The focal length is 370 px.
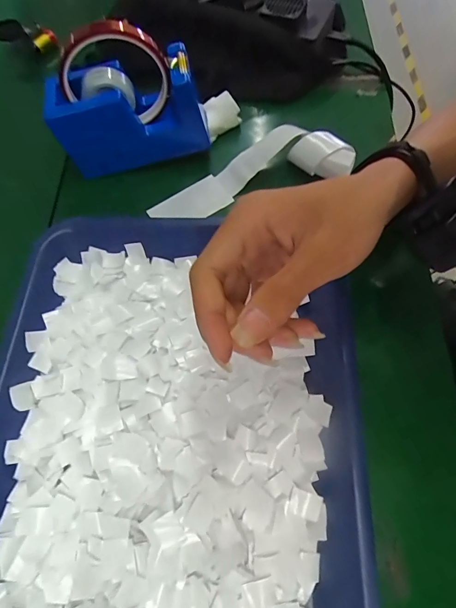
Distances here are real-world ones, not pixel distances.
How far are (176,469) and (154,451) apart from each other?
0.020m

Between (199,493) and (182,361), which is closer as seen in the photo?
(199,493)

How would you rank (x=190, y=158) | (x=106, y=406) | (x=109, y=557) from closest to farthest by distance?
(x=109, y=557) < (x=106, y=406) < (x=190, y=158)

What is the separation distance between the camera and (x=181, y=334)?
0.283 meters

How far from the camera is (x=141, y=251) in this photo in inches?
12.35

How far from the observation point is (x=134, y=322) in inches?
11.45

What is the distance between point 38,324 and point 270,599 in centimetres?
24.1

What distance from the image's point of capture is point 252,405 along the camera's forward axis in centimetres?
26.0

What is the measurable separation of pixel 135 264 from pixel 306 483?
0.214 m

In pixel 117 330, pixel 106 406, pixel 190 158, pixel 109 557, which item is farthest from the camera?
pixel 190 158

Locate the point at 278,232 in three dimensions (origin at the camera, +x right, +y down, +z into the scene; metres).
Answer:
(0.026, -0.037, 0.188)

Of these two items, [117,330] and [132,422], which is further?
[117,330]

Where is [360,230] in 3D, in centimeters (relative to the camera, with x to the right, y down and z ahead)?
(6.9, -3.8, 19.0)

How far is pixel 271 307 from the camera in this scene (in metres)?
0.172

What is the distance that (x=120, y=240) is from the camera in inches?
12.23

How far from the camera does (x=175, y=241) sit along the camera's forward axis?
310 millimetres

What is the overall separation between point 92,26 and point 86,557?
1.136 feet

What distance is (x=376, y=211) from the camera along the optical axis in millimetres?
196

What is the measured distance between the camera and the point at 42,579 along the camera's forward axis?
218 mm

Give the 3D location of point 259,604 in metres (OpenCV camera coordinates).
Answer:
(0.018, 0.175, 0.215)

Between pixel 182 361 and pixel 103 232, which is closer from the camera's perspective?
pixel 182 361

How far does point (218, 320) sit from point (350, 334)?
116 mm

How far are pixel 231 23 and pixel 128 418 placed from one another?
0.404 m
